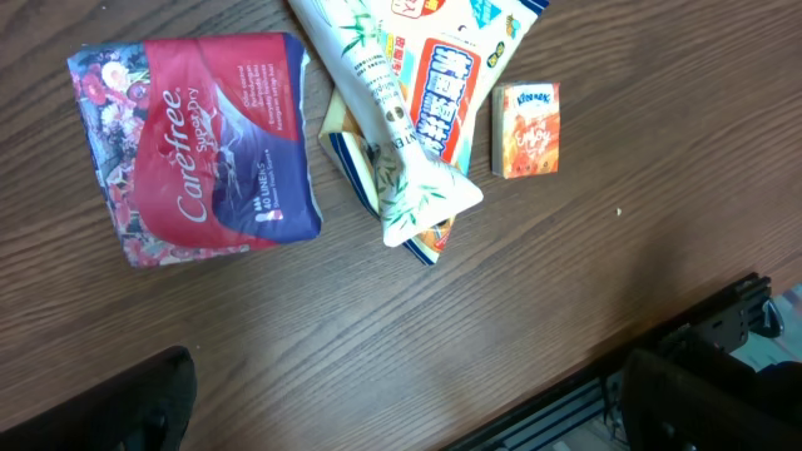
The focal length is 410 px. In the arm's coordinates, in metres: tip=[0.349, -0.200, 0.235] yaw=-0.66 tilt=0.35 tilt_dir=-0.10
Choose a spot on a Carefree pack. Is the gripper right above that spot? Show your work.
Carefree pack: at (194, 149)
Where the gripper would land: (317, 200)
Error right in the image ~ -0.070 m
Error up in the image ~ 0.036 m
Image right, in the arm's axes = (cos(yaw), sin(yaw)) = (cos(-0.66), sin(-0.66)) = (0.790, -0.613)
Image up, in the arm's axes = (-sin(yaw), cos(yaw)) = (0.613, 0.790)
Move = error right * image right + error up * image up = -0.070 * (0.790, -0.613) + 0.036 * (0.613, 0.790) = (-0.033, 0.071) m
New position = tip + move = (0.349, -0.200) + (-0.033, 0.071) = (0.316, -0.129) m
Distance to move = sqrt((-0.033)**2 + 0.071**2) = 0.078 m
Lined up (within 0.02 m)? 0.078 >= 0.02, so no
